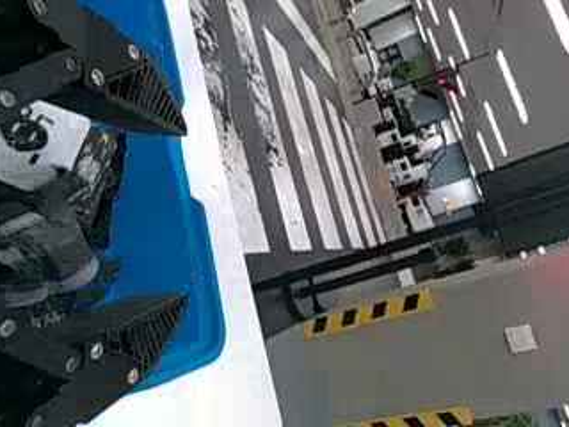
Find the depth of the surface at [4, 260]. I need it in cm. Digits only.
18.4
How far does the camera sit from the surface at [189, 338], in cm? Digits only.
26.6
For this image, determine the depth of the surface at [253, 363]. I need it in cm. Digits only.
42.8
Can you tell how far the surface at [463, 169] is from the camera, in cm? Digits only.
974.4
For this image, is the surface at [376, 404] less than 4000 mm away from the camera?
Yes
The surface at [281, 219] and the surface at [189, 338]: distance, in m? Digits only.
2.385
